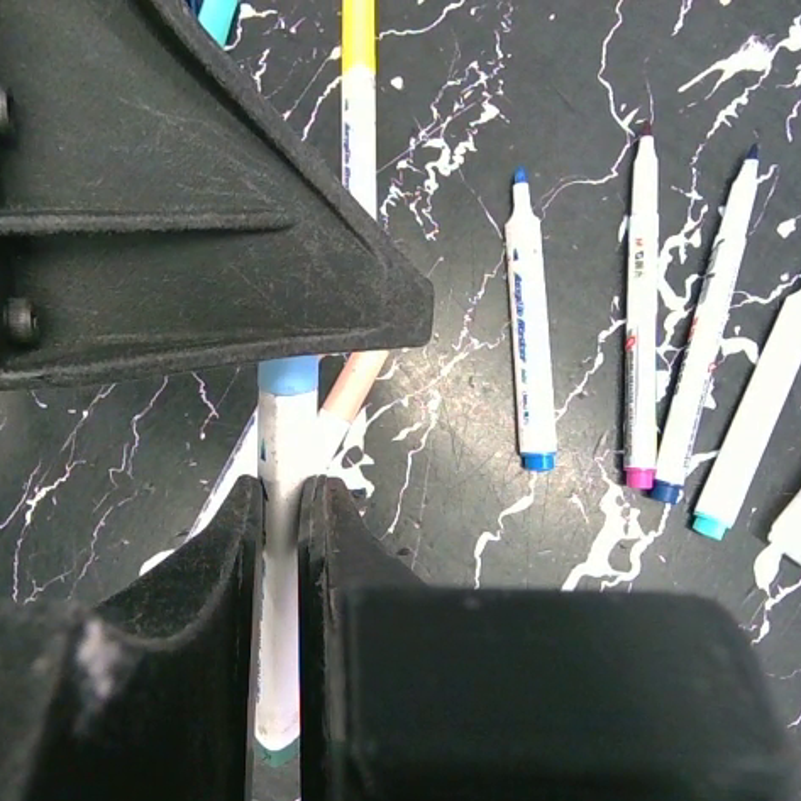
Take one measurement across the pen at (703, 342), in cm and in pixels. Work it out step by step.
Actual size ≈ 13.4 cm
Edges: (662, 499), (756, 146)
Apparent size = √((756 - 662)² + (499 - 146)²) = 365 px
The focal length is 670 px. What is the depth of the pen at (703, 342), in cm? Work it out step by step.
Distance from the camera = focal length · actual size / apparent size = 670 · 13.4 / 365 = 24.6 cm
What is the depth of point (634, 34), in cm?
25.0
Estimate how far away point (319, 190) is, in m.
0.114
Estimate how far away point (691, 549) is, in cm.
24.4
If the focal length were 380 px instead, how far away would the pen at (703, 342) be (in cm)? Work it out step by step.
Distance from the camera = focal length · actual size / apparent size = 380 · 13.4 / 365 = 14.0 cm
